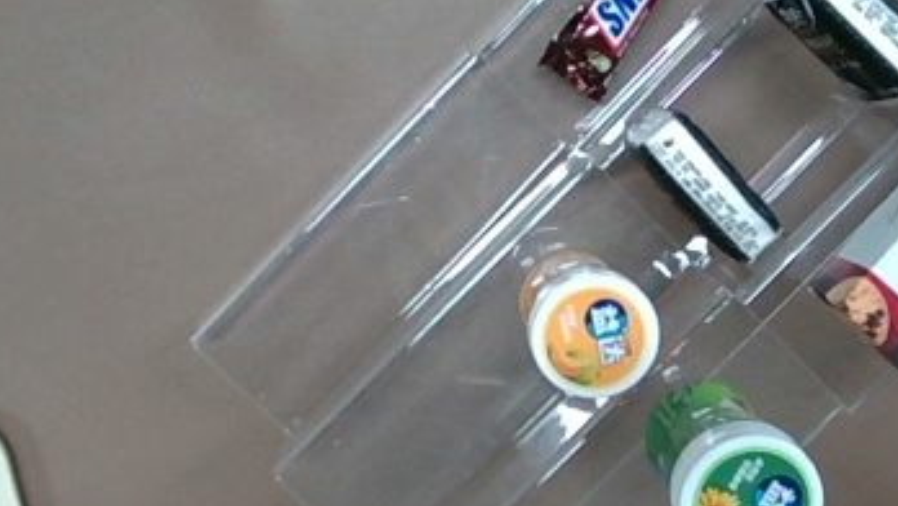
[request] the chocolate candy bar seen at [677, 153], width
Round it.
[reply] About 3 cm.
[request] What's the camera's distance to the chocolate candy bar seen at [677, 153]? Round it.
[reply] The depth is 44 cm.
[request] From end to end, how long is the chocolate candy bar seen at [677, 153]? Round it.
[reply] About 8 cm.
